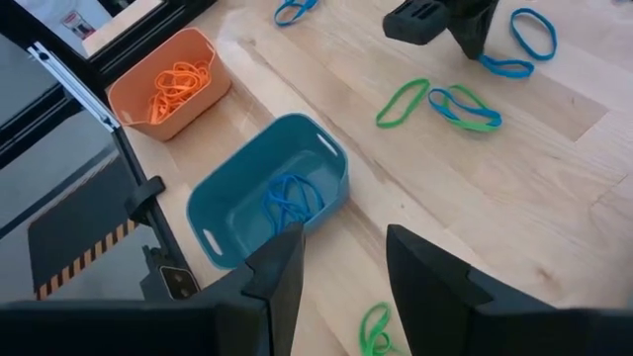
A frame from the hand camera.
**I need to point straight at the orange basket @ (x=169, y=79). How much left/right, how much up/down, in inches? Leave out the unit. Use signs: + is right and down.**
-8.7, -1.2

**From where this photo was taken, how far away is the blue basket @ (x=268, y=188), in inches? Leave out the unit.**
14.1

**The blue basket @ (x=268, y=188) is to the right of the end effector, true?**
no

**If we only count the gripper's forward direction, how far is the orange basket @ (x=169, y=79) from the fingertips, in inches? Leave out the unit.**
14.9

